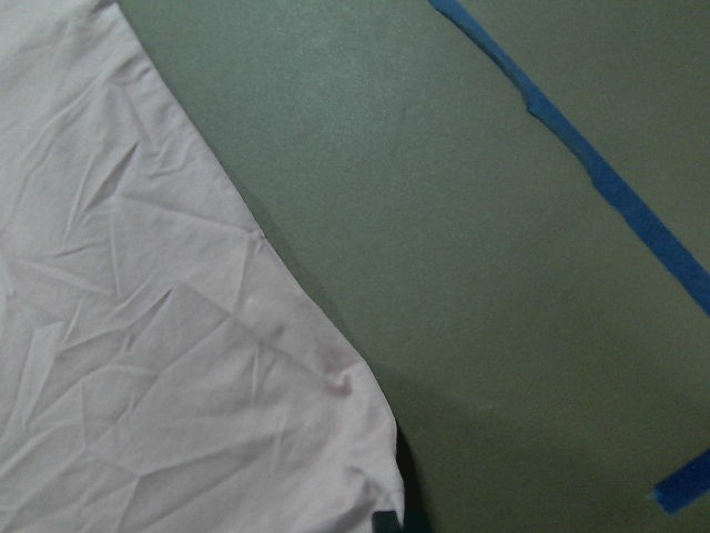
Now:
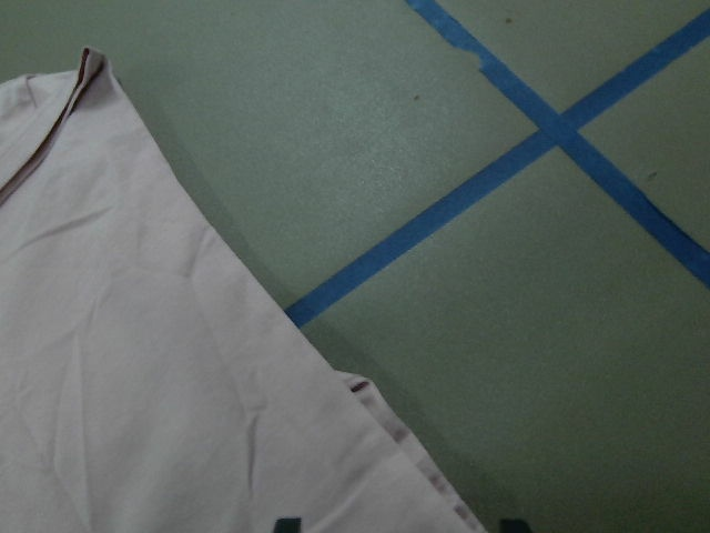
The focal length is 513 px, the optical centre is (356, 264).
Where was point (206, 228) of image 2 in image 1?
out of view
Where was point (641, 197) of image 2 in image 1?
out of view
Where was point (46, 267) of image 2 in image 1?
out of view
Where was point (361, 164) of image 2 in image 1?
out of view
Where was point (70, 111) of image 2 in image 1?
out of view
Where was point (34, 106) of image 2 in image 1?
out of view
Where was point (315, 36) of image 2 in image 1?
out of view
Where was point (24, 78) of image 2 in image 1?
out of view
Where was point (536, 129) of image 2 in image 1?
out of view
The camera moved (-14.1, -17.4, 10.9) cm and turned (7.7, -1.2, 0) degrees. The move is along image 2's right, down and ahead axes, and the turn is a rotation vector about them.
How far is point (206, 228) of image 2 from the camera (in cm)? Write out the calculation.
Match in image 1: out of view, so can't triangulate
Estimated depth: about 22.5 cm
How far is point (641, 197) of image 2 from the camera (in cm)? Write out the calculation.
Match in image 1: out of view, so can't triangulate
Estimated depth: about 19.3 cm
